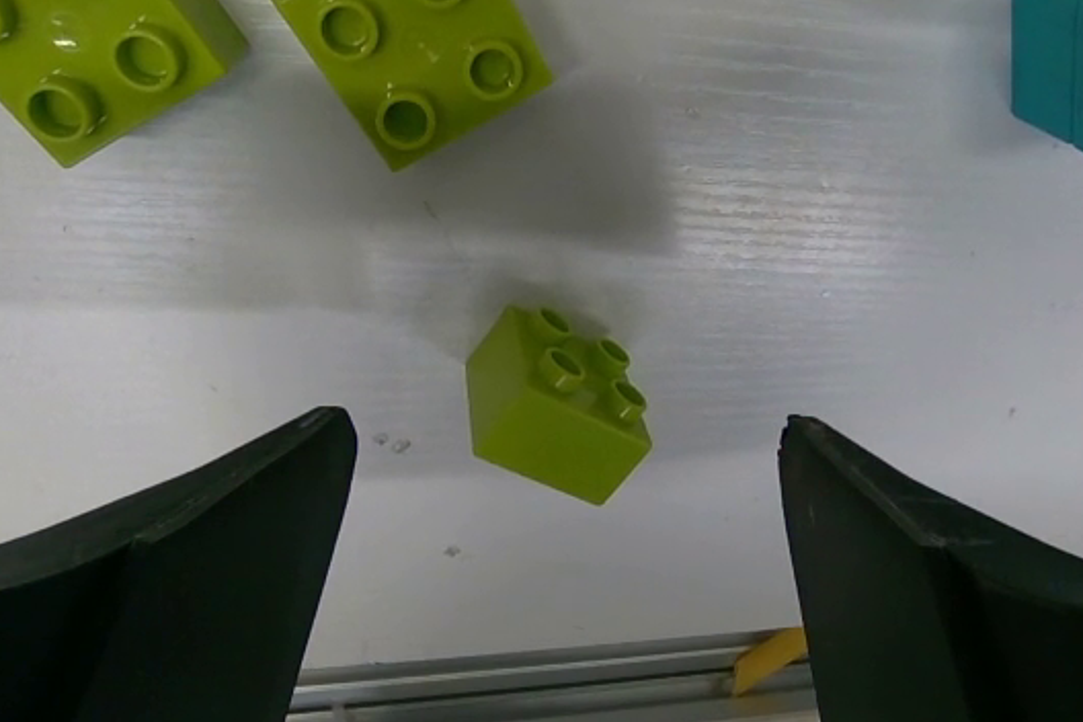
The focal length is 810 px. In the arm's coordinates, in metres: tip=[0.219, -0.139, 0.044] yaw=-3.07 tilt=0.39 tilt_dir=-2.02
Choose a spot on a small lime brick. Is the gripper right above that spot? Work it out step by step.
Small lime brick: pixel (558, 409)
Where the gripper would land: (551, 411)
Error right in the picture ≈ 0.001 m
Error up in the picture ≈ 0.000 m
Picture right, in the arm's axes = (cos(yaw), sin(yaw)) = (cos(-3.07), sin(-3.07)) = (-0.997, -0.072)
Picture up, in the arm's axes = (-sin(yaw), cos(yaw)) = (0.072, -0.997)
Move = error right × picture right + error up × picture up = 0.001 × (-0.997, -0.072) + 0.000 × (0.072, -0.997) = (-0.001, 0.000) m
Goal = tip + move = (0.219, -0.139) + (-0.001, 0.000) = (0.218, -0.139) m
Distance to move = √((-0.001)² + 0.000²) = 0.001 m
Lined up (within 0.02 m)? 0.001 < 0.02, so yes
